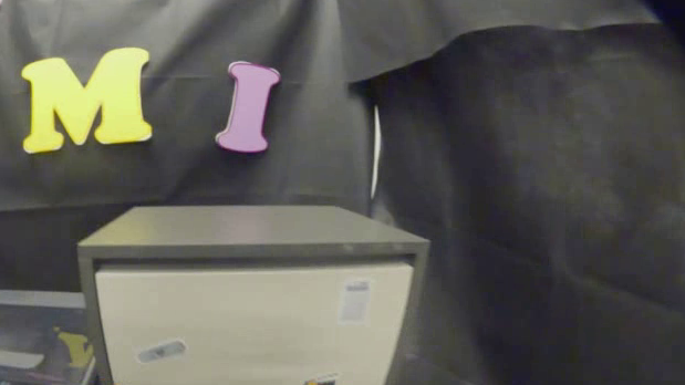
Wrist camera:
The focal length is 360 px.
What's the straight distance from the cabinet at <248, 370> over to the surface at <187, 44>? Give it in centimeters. 93 cm
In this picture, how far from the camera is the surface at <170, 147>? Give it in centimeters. 85 cm
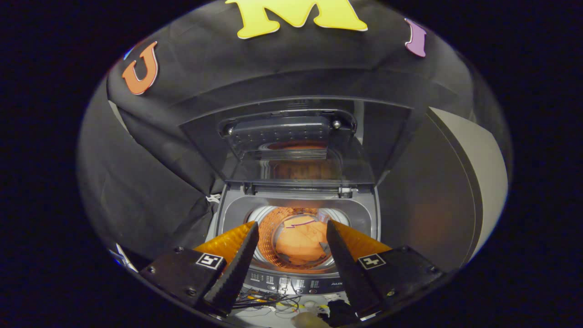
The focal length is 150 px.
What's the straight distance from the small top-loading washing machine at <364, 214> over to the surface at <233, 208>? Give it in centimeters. 28 cm
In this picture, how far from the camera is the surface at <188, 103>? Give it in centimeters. 40 cm
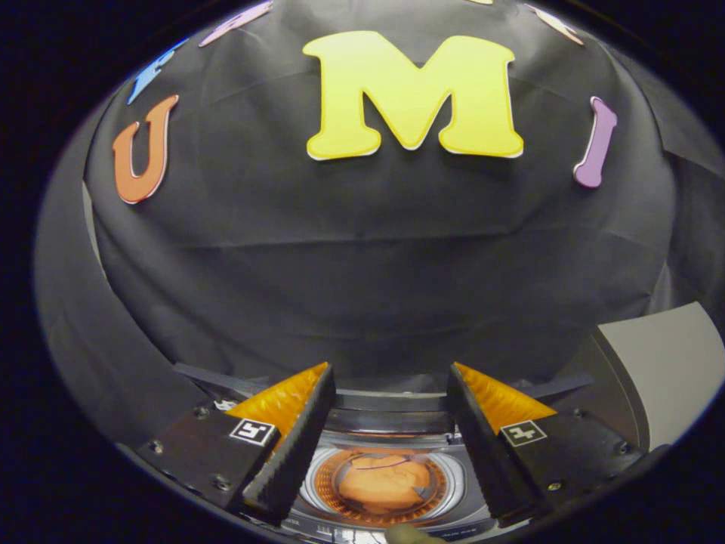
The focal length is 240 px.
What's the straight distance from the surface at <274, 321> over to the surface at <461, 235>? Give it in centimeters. 50 cm
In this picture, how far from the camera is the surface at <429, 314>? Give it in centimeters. 55 cm
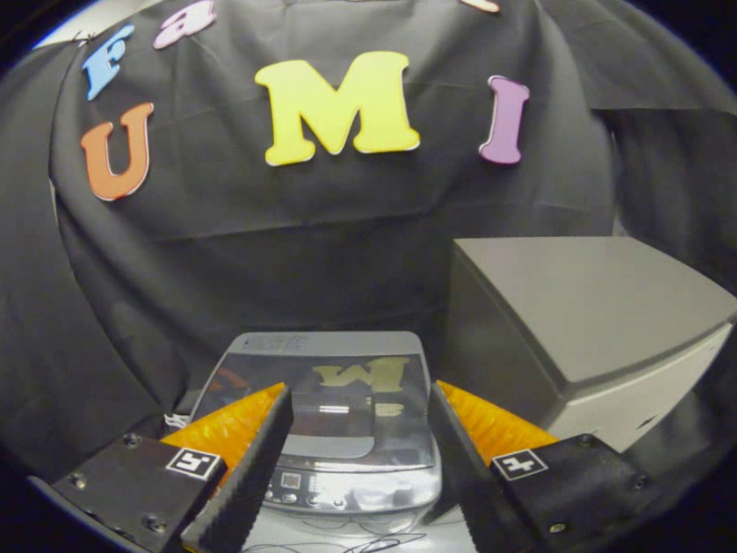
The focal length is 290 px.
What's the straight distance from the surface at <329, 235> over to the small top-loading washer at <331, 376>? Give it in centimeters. 41 cm
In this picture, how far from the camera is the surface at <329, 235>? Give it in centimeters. 71 cm
